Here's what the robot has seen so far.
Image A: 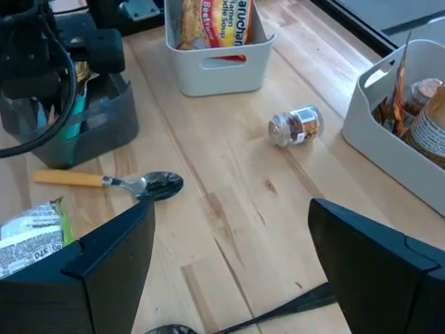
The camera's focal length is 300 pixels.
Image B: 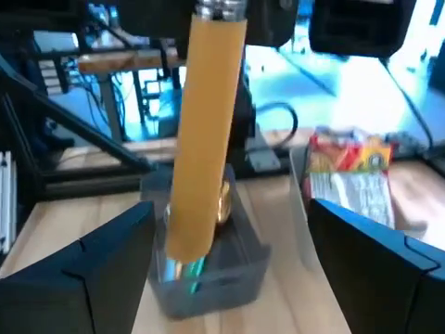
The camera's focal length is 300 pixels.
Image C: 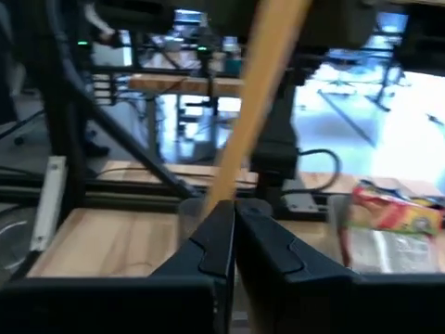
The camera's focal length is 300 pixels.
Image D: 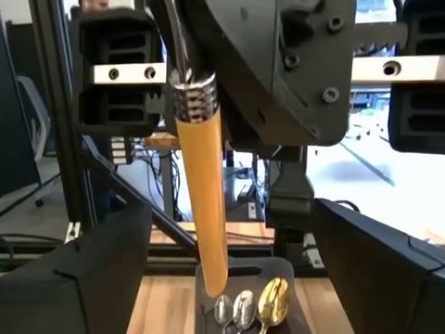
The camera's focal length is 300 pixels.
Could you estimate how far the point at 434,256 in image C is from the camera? 36.8 centimetres.
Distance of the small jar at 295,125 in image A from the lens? 35.5 centimetres.
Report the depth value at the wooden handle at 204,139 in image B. 8.3 centimetres.
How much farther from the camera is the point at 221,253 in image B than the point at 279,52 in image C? 33.8 centimetres.
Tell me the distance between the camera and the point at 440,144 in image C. 318.0 centimetres.
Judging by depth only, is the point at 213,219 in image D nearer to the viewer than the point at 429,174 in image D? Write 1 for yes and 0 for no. 1
